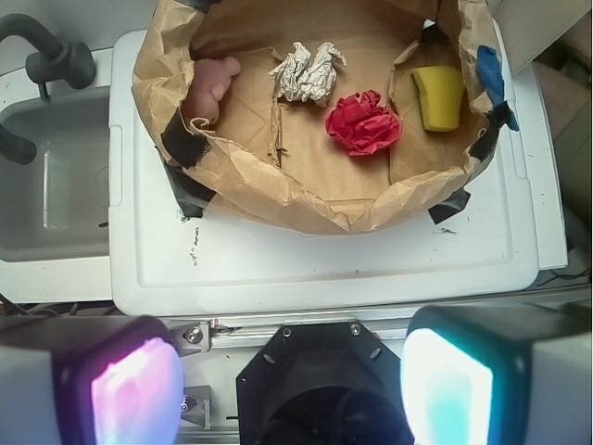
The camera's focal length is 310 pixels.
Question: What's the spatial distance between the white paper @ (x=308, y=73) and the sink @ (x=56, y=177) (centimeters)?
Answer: About 34 cm

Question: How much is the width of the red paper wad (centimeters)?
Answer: About 5 cm

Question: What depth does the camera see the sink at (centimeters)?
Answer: About 37 cm

